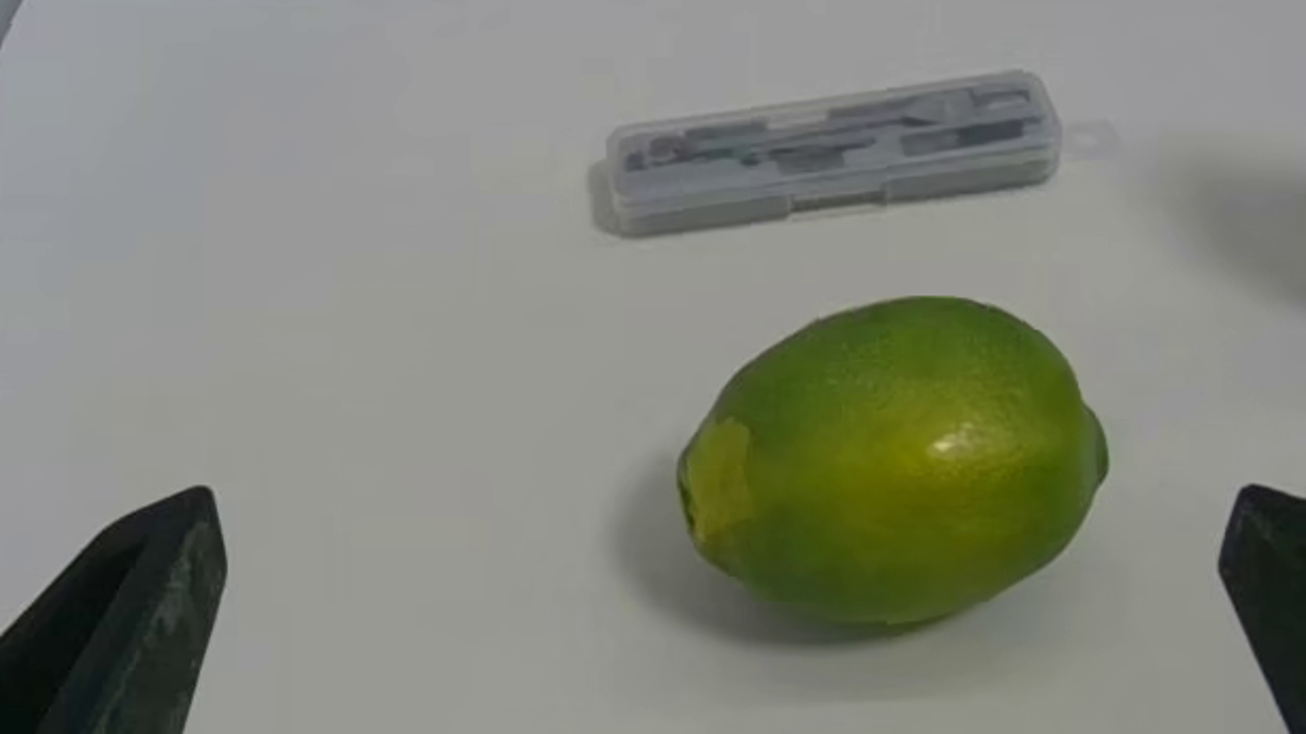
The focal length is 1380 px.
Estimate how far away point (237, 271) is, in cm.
40.4
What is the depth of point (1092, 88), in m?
0.409
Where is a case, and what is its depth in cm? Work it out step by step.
Position in the image: (830, 149)
Edges: (596, 185), (1062, 123)
Size in the image = sqrt((1062 - 596)^2 + (185 - 123)^2) = 470 px
True size: about 13.1 cm
Depth = focal length * true size / size in the image = 1380 * 13.1 / 470 = 38.5 cm
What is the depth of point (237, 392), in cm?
37.3
